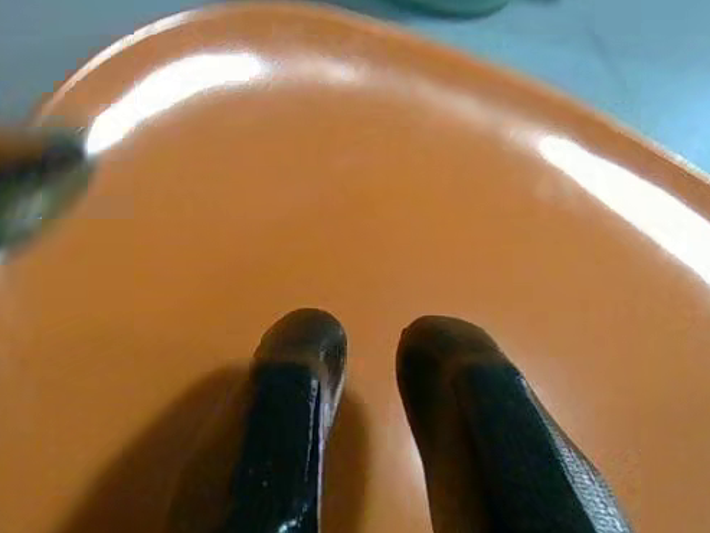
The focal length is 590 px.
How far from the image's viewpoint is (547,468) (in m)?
0.062

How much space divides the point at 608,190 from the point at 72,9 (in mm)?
151

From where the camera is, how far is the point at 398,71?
166mm

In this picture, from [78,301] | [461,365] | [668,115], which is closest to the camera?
[461,365]

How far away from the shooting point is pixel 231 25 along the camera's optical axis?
0.147 meters

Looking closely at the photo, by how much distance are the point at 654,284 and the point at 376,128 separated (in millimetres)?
86

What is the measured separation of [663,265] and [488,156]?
57 millimetres

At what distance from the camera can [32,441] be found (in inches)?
3.38

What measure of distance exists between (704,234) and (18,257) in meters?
0.178

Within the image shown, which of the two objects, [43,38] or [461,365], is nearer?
[461,365]

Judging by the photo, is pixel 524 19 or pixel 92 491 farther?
pixel 524 19

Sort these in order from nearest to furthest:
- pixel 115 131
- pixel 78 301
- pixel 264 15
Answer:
pixel 78 301, pixel 115 131, pixel 264 15

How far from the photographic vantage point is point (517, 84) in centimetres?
17.9

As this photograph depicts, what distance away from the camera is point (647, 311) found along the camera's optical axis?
0.516 feet

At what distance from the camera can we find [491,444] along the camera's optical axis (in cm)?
6.4

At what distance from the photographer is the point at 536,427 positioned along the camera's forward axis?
0.067 meters

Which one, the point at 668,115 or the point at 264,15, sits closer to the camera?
the point at 264,15

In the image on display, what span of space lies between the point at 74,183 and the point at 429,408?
0.257 ft

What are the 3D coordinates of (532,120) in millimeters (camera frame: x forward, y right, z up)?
(176, 52, 43)

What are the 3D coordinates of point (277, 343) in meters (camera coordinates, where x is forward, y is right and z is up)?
(0.086, -0.011, -0.011)

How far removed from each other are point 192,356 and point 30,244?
35 mm

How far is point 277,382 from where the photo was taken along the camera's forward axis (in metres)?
0.071

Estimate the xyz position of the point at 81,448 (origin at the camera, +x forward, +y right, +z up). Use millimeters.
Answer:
(89, -43, -29)
